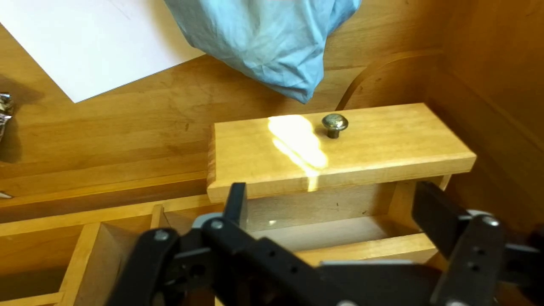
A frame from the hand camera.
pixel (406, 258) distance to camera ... 0.305 m
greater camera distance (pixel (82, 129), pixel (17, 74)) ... pixel (82, 129)
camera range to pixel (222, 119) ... 0.470 m
